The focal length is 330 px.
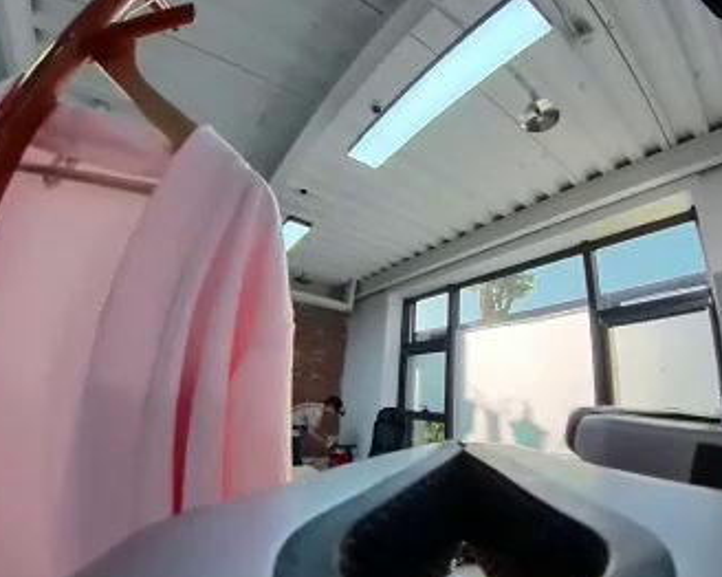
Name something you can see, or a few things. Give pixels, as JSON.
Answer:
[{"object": "garment", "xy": [179, 368]}]

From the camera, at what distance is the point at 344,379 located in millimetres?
4803

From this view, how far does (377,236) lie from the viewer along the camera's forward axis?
136.59 inches

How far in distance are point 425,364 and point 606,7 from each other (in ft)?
12.116

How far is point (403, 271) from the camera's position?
13.076 feet

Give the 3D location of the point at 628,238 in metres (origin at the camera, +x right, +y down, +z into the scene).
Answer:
(2.029, -0.399, 2.007)

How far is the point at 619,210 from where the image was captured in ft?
6.073

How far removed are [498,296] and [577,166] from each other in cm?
158.0

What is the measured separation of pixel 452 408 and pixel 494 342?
87.6 centimetres

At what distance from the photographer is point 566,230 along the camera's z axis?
2227mm

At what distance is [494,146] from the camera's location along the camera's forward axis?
1958mm

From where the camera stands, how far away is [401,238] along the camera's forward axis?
135.28 inches

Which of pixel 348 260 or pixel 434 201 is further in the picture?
pixel 348 260

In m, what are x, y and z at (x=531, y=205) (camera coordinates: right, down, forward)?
(1.395, -0.710, 2.482)

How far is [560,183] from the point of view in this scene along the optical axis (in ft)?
7.049

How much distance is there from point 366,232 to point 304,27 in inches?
83.49

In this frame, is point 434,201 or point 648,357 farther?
point 434,201
